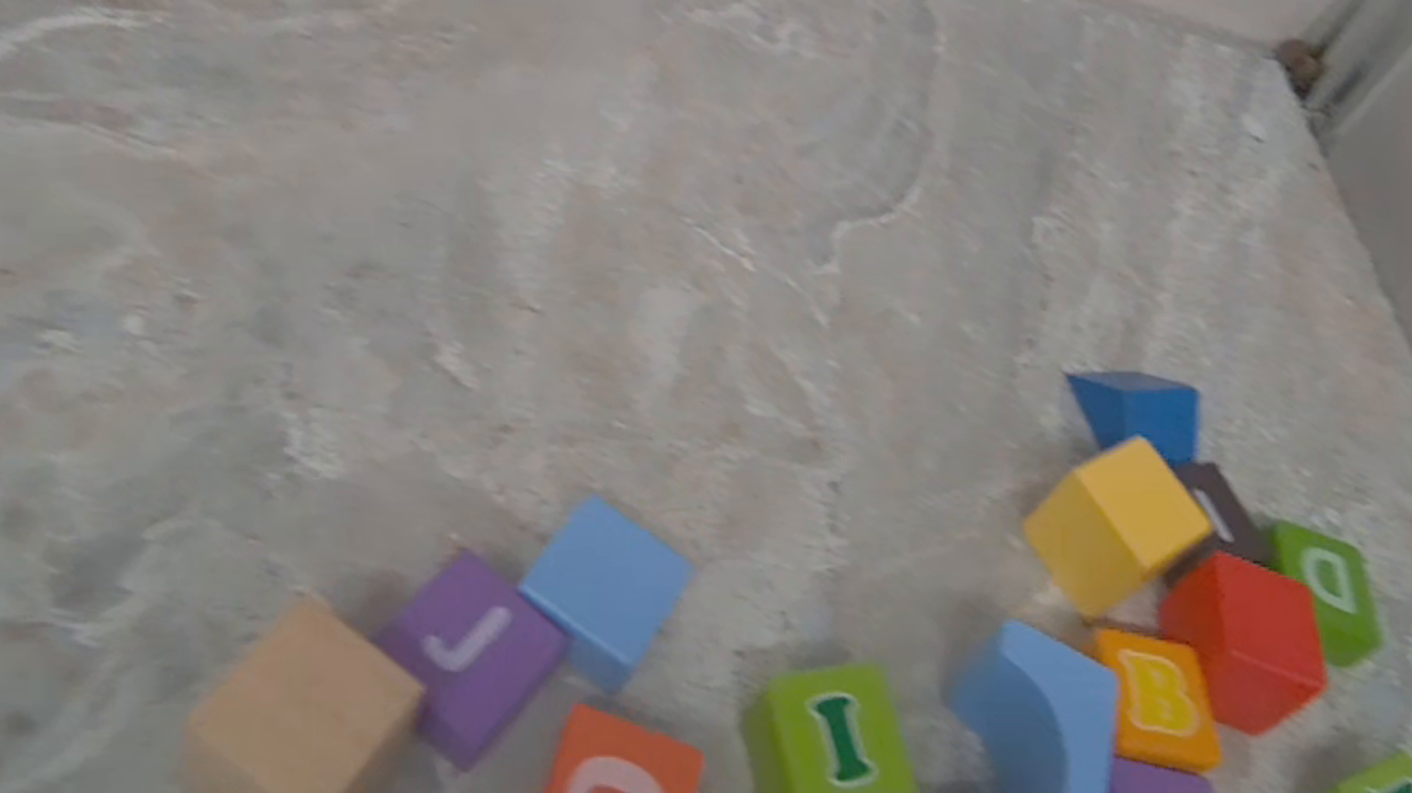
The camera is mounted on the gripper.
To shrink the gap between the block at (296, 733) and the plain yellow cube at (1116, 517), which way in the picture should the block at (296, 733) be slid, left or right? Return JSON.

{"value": "right"}

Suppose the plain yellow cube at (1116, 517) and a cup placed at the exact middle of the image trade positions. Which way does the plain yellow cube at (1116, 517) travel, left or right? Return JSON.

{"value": "left"}

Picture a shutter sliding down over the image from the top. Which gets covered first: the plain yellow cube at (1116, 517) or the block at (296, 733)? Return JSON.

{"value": "the plain yellow cube"}

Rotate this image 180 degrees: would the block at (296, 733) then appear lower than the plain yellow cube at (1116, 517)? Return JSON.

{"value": "no"}

